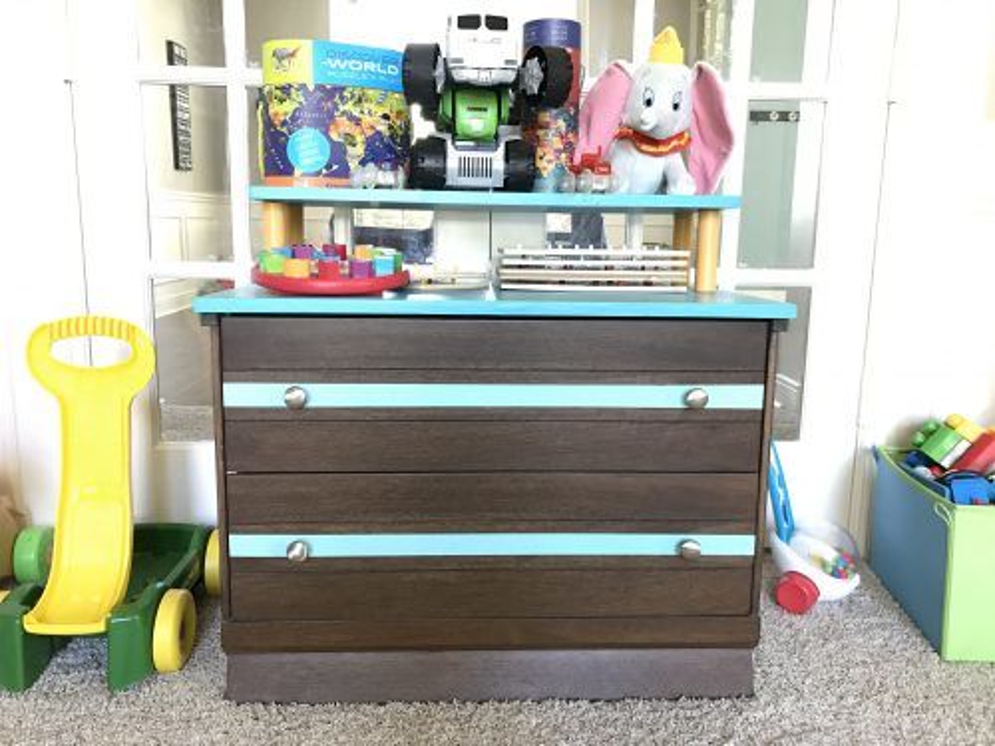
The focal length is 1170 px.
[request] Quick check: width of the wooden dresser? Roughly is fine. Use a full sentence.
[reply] The span of the wooden dresser from edge to edge is 0.8 m.
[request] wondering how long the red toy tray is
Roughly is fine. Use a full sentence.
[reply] End to end, the red toy tray spans about 0.2 m.
